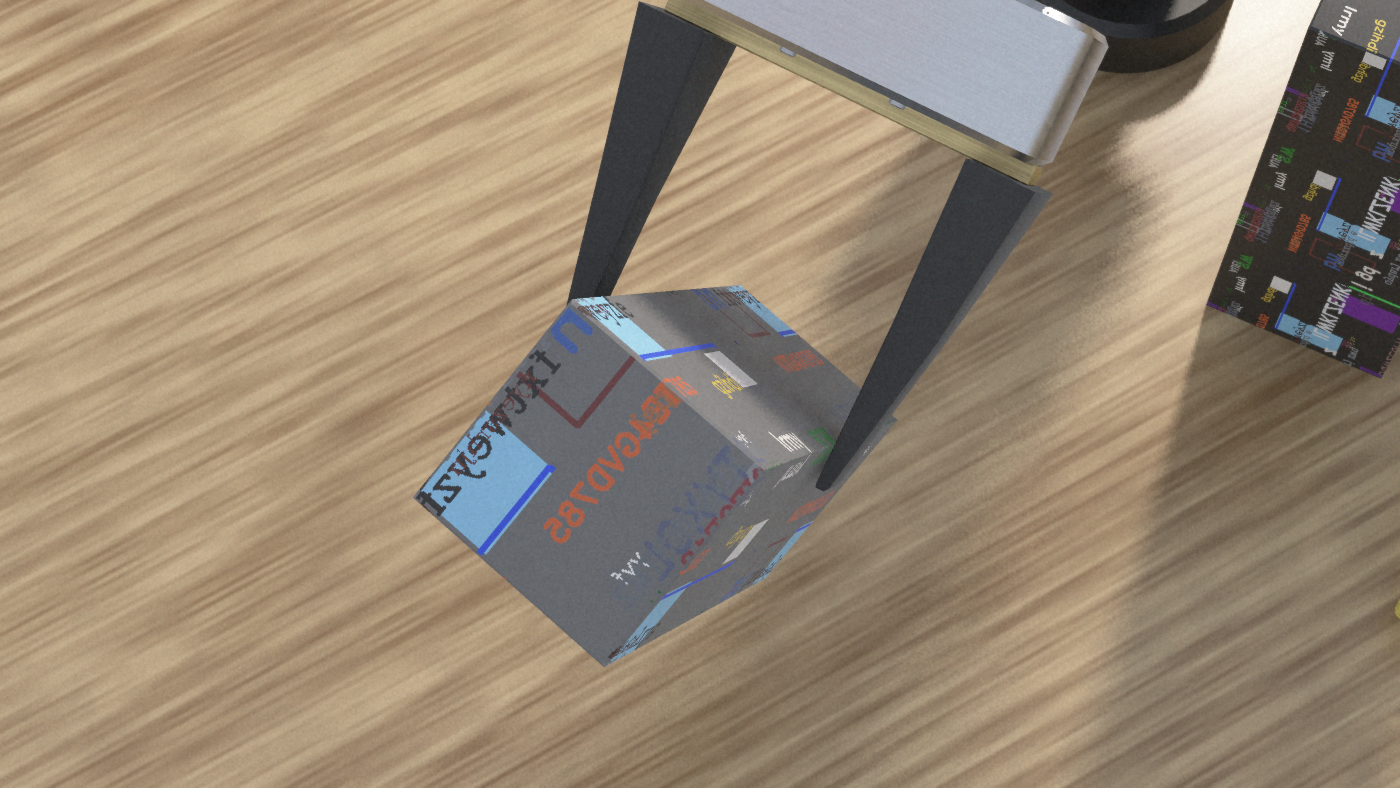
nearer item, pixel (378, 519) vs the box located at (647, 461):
the box located at (647, 461)
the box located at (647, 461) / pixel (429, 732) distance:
33.2 cm
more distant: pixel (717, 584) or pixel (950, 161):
pixel (950, 161)
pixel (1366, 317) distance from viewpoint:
108.0 cm
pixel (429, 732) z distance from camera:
106.4 cm
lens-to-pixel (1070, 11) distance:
114.0 cm
